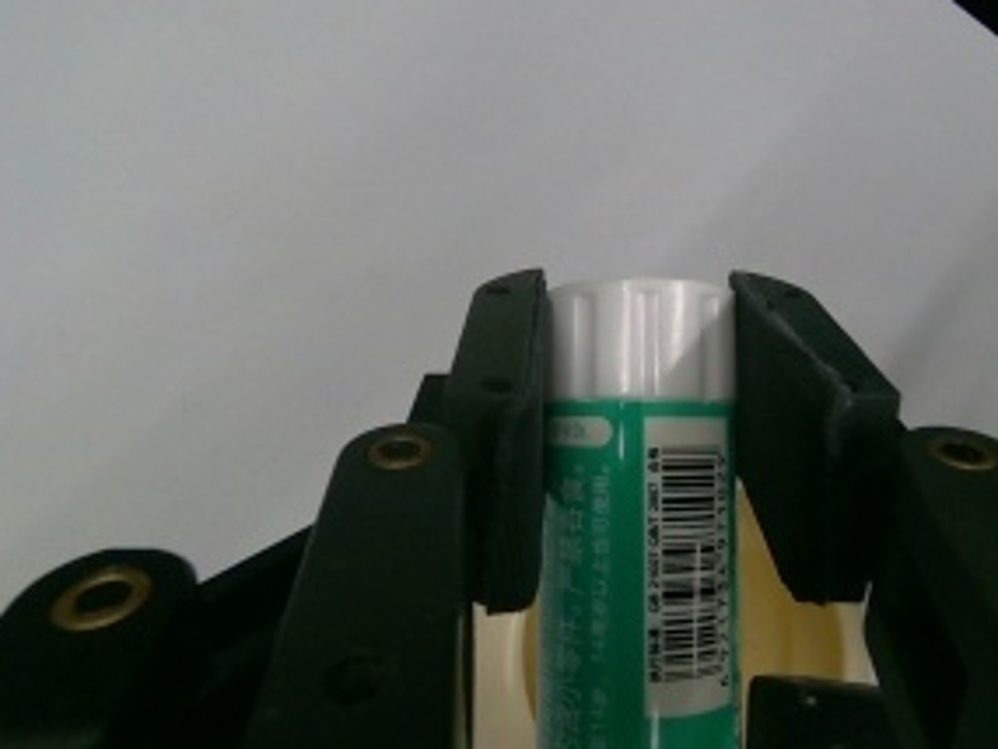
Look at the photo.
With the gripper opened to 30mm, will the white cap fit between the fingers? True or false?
True
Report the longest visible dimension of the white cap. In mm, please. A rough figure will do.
22
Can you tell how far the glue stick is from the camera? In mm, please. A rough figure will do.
81
